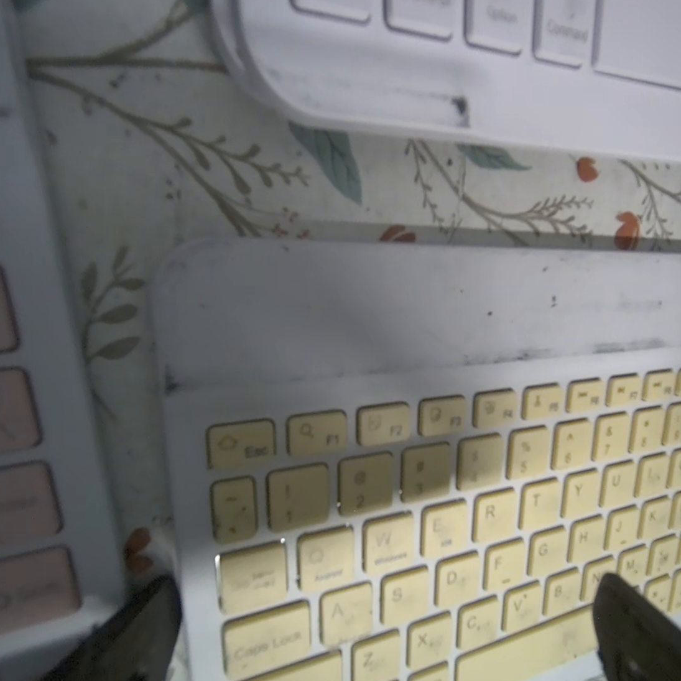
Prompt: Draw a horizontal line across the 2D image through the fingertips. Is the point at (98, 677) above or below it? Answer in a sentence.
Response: The point at (98, 677) appears below the fingertips in the 2D image.

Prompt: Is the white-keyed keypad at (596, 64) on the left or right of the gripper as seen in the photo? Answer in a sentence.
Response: To bring the tool in line with the white-keyed keypad at (596, 64), nudge it right.

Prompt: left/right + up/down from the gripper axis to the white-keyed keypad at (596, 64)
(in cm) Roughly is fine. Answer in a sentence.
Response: The in-plane displacement from the gripper axis to the white-keyed keypad at (596, 64) amounts to 5 cm right and 10 cm up.

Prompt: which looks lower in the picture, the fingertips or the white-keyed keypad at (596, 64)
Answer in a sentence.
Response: In the picture, the fingertips appear lower than the white-keyed keypad at (596, 64).

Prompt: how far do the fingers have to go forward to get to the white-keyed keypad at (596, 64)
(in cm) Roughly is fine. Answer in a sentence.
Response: Along the gripper's pointing direction, the white-keyed keypad at (596, 64) lies ahead of the fingertips by 5 cm.

